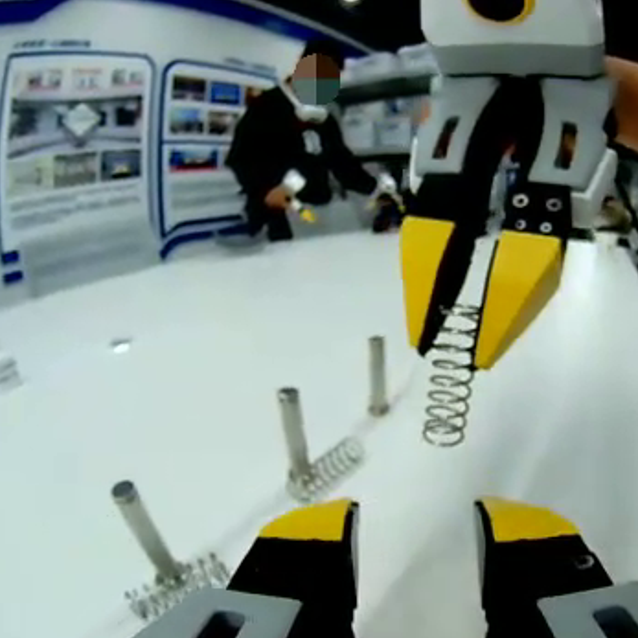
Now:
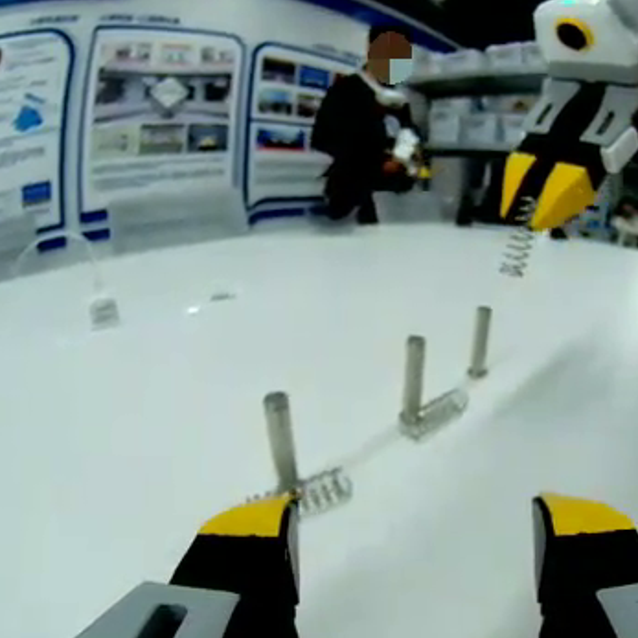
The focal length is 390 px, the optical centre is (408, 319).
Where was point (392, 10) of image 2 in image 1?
[303, 18]
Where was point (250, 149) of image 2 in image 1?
[164, 173]
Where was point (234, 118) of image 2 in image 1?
[146, 142]
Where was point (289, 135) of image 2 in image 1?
[202, 154]
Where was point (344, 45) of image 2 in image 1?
[254, 57]
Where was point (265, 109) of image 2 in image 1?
[177, 130]
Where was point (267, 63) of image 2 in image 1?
[177, 81]
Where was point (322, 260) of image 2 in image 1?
[228, 287]
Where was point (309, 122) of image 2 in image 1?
[223, 139]
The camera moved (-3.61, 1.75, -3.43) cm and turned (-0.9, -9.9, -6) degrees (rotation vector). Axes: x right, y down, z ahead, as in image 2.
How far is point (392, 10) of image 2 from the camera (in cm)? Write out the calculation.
Match in image 1: (303, 18)
Lens distortion: too large to triangulate
Depth by eye ≈ 240.2 cm
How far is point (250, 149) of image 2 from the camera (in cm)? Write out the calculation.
Match in image 1: (164, 173)
Lens distortion: too large to triangulate
Depth by eye ≈ 203.0 cm
